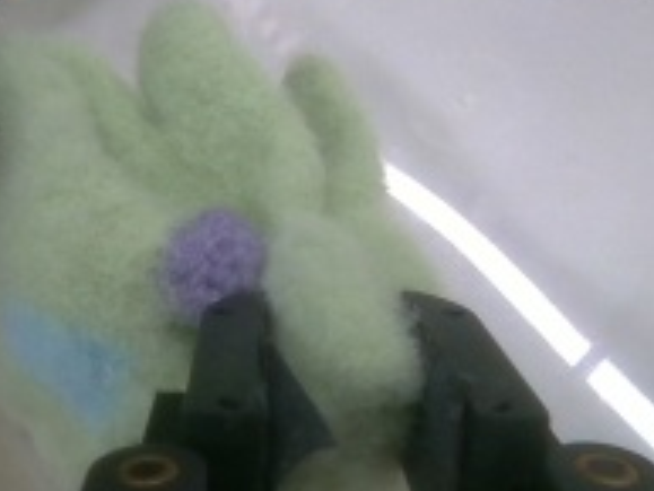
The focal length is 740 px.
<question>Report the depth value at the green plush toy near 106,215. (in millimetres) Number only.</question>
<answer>94</answer>
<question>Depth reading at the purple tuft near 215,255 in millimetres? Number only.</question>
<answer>93</answer>
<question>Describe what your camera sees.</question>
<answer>A fuzzy, pale green object with rounded, finger-like lobes fills much of the left and centre of the view, with a purple spot and a blue patch on it. The two dark jaws of the gripper are at the bottom, on either side of one of its lobes. Behind it is a pale, greyish surface with a bright white curved band on the right.</answer>
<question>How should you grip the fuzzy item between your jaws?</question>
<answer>Close the jaws gently around a thick part of it, since it looks soft and could be squashed or pulled out of shape.</answer>
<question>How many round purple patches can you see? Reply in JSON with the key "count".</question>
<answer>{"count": 1}</answer>
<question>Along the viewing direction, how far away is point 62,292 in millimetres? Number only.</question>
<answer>90</answer>
